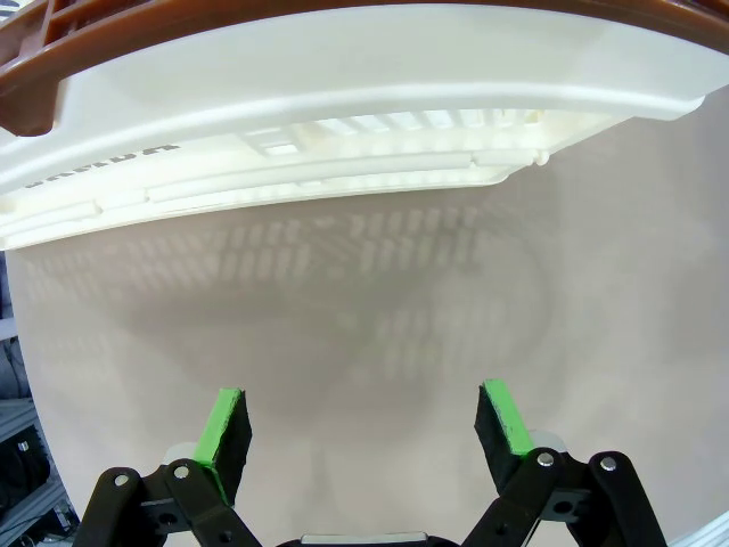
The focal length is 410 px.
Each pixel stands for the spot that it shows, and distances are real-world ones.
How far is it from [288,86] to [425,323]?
19.8cm

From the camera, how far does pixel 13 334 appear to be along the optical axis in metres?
1.000

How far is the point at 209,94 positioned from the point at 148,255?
0.216 m

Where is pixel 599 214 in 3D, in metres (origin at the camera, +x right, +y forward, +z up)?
(0.156, 0.239, 0.043)

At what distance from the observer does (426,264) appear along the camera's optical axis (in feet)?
0.795

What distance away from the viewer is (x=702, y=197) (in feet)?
0.775

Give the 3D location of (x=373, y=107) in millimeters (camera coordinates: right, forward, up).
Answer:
(2, 71, 32)

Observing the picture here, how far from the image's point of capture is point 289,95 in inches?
2.56

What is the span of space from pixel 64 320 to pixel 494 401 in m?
0.290

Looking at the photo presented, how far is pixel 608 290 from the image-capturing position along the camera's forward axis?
0.242 metres

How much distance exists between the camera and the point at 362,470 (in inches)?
9.98

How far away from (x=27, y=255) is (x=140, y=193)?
0.195 meters

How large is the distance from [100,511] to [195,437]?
0.644ft

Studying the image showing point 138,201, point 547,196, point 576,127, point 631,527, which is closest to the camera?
point 631,527

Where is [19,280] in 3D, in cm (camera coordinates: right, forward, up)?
(-27.0, 24.6, 0.0)

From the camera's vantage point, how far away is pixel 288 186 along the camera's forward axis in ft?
0.683

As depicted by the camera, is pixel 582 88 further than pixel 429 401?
No

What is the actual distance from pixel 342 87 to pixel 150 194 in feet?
0.391

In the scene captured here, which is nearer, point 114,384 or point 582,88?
point 582,88

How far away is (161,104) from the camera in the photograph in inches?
2.37

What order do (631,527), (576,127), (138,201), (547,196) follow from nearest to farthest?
(631,527) < (576,127) < (138,201) < (547,196)

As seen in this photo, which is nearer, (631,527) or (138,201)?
(631,527)

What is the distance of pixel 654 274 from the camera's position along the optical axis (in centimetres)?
24.1
